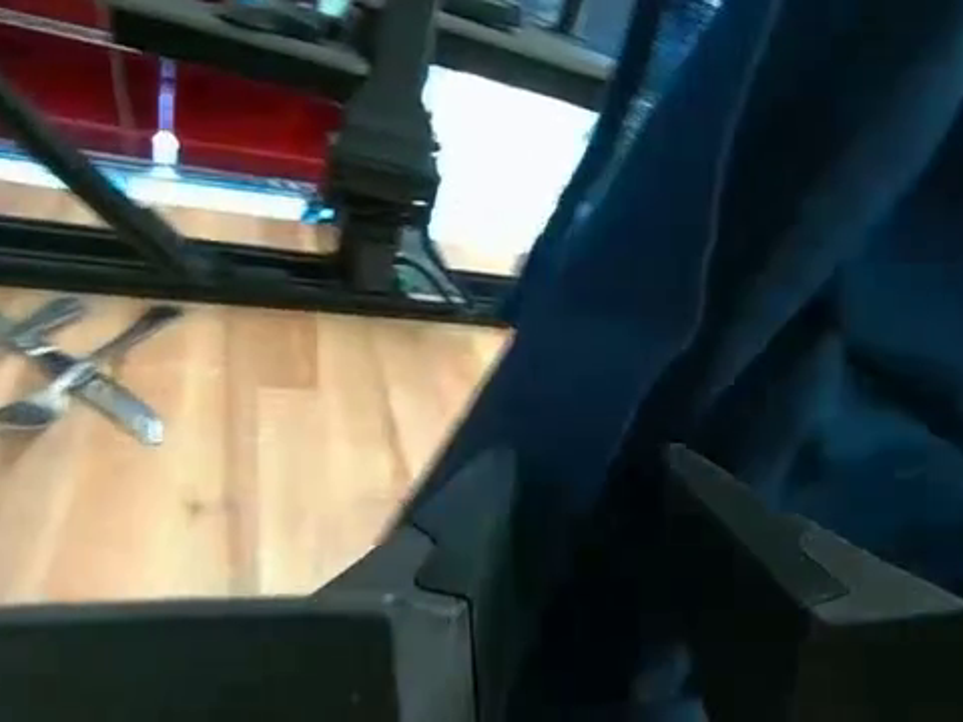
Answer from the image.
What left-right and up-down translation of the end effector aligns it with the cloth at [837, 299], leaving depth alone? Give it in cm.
5.2 cm to the right, then 2.0 cm up.
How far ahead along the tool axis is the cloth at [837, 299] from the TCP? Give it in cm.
3.8 cm.
